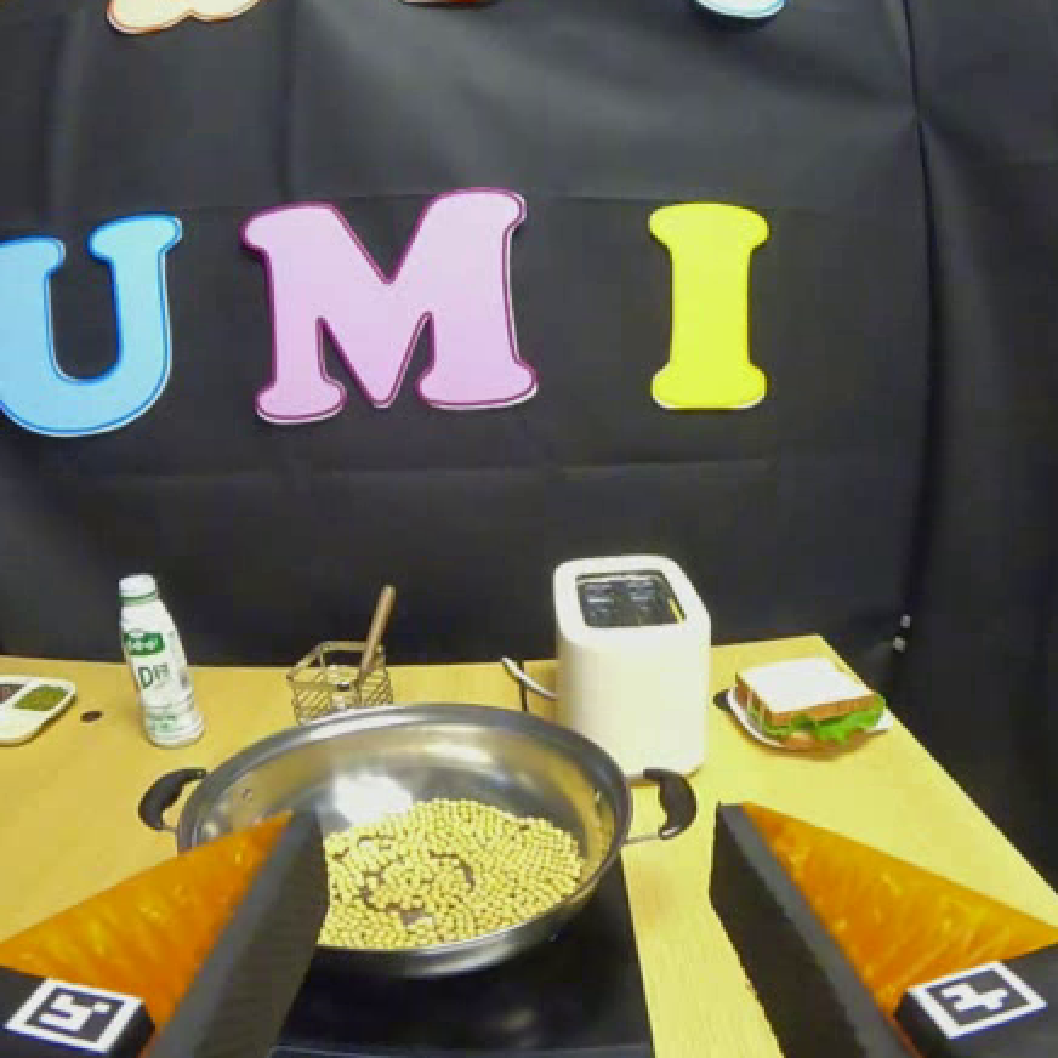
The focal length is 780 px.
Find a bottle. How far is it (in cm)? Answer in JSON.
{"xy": [158, 661], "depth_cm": 73.4}
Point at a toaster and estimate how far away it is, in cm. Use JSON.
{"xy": [632, 653], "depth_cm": 62.5}
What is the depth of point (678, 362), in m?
1.08
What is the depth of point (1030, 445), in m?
0.98
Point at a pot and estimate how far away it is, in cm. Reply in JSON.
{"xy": [401, 785], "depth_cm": 55.3}
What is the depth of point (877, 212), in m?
1.10
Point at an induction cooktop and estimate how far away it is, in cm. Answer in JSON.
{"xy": [469, 1042], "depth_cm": 32.2}
